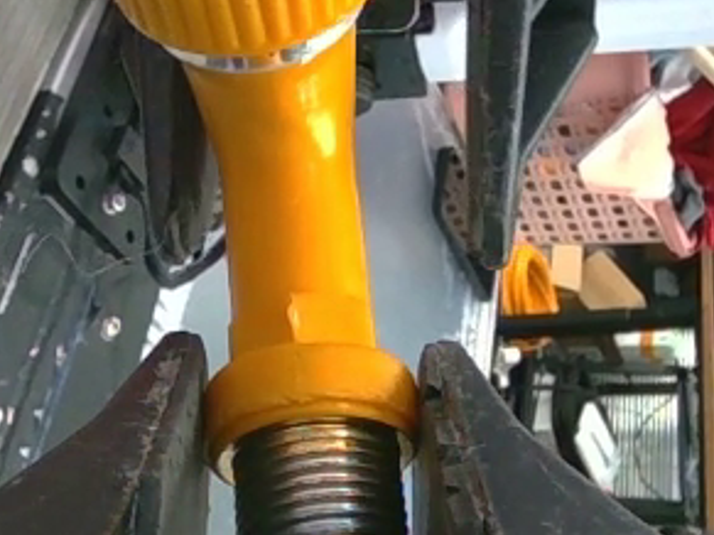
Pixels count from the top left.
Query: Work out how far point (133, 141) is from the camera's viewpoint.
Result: 0.472 m.
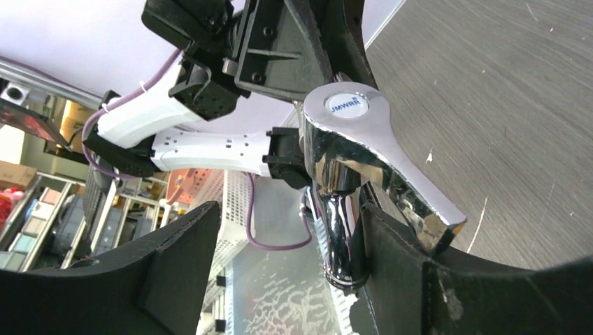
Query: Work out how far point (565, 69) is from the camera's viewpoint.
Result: 0.308 m.
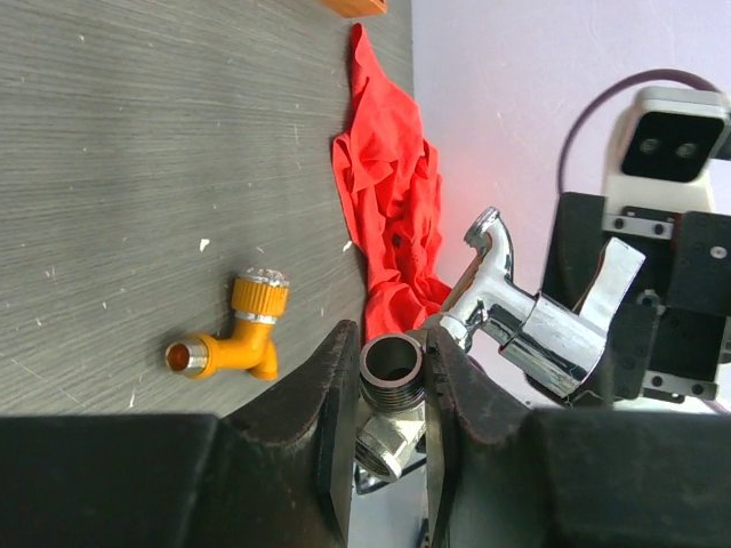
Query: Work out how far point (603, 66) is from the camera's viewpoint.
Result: 0.673 m.
